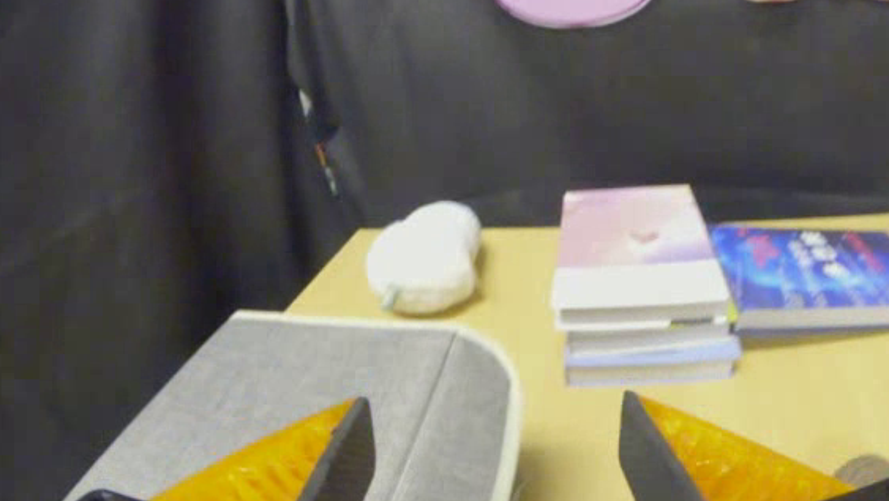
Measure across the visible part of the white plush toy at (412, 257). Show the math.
Real size: about 13.6 cm
Opposite edges: (368, 257), (476, 257)
Apparent size = 476 - 368 = 108 px
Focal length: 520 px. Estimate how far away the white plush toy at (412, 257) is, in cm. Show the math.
Distance = focal length * real size / apparent size = 520 * 13.6 / 108 = 65.5 cm
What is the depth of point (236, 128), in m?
0.77
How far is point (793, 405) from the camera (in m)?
0.42
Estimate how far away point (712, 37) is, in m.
0.75
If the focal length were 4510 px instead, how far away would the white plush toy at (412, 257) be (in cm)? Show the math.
Distance = focal length * real size / apparent size = 4510 * 13.6 / 108 = 567.9 cm
